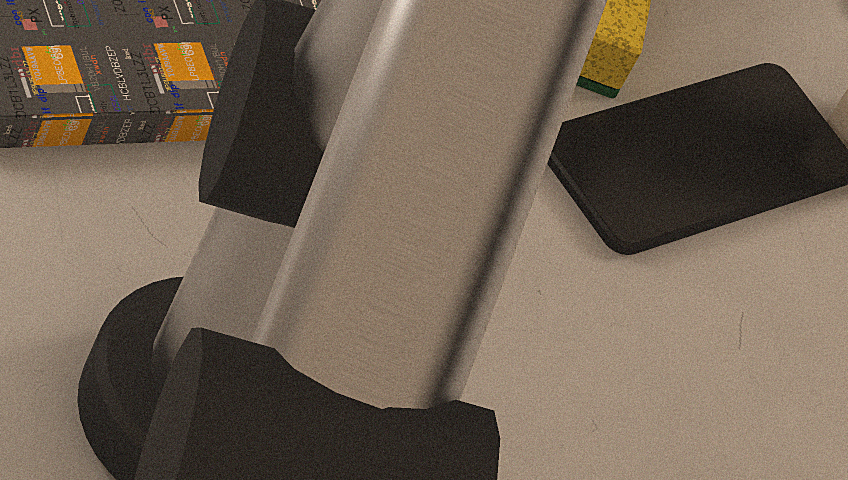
The depth at the phone located at 697,158 is 5.6 ft.
The direct distance between the phone located at 697,158 and the point at 194,269 works out to 1.2 ft.
The camera sees the point at 194,269 at a depth of 4.7 ft.
The depth of the point at 501,308 is 5.3 ft.
